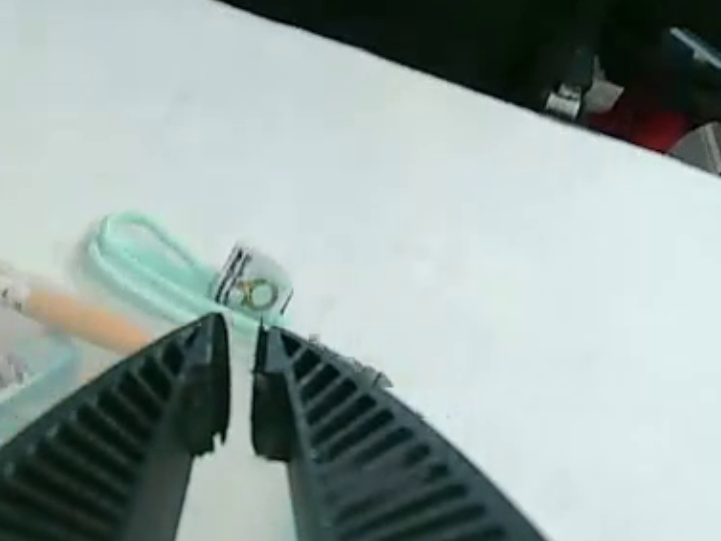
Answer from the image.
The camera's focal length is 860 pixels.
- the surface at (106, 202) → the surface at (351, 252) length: 4.2 inches
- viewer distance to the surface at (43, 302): 11.6 inches
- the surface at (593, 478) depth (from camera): 13.1 inches
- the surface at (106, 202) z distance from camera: 13.9 inches
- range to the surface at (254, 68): 17.8 inches
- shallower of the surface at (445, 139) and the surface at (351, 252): the surface at (351, 252)
